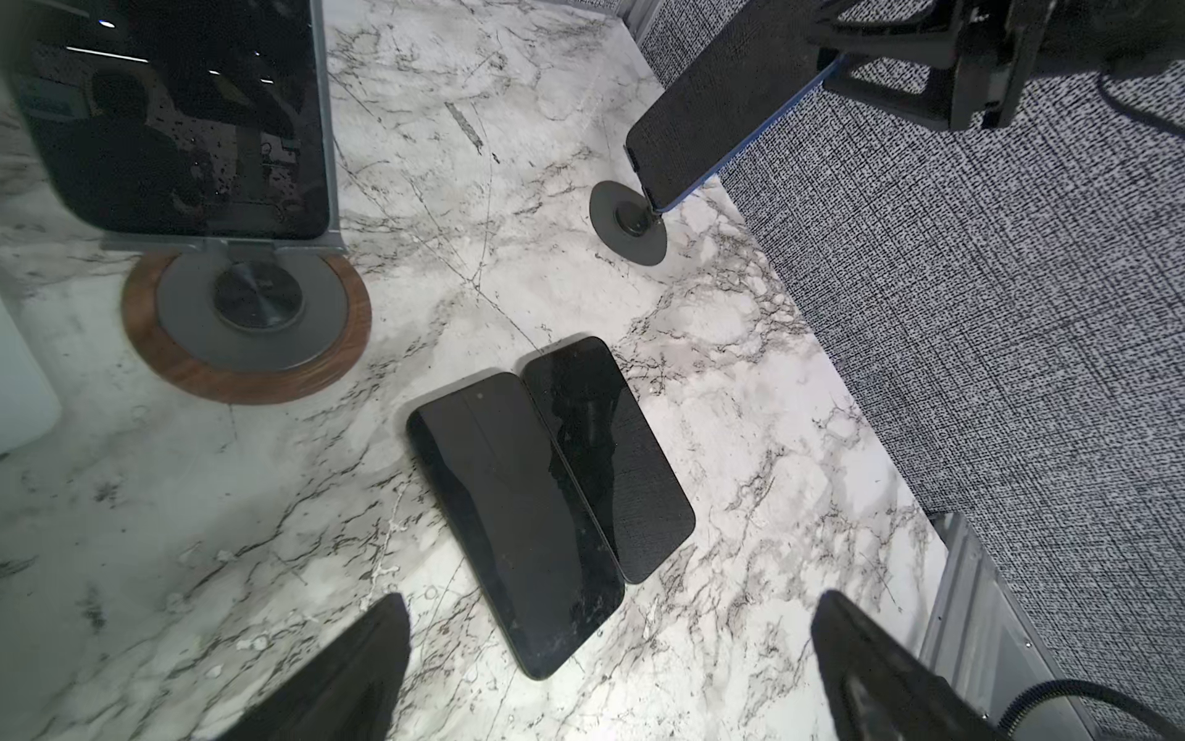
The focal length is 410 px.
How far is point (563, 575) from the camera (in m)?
0.23
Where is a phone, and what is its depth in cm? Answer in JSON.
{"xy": [508, 492], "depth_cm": 23.0}
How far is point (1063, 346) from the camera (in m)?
0.39
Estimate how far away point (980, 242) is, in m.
0.41
